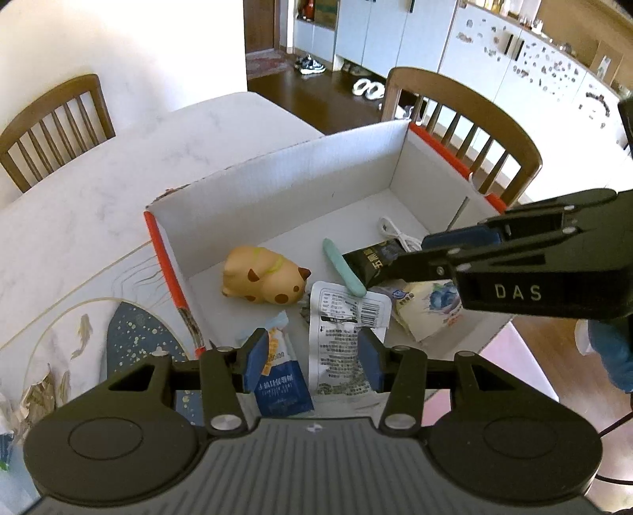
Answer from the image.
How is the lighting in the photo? Bright, with overexposed areas
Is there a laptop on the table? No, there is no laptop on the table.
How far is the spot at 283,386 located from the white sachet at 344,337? About 63 mm.
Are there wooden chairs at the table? Yes, there are wooden chairs at the table.
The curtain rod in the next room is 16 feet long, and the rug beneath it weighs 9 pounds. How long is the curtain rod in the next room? 16 feet
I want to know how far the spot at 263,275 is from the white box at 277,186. It's about 82 mm.
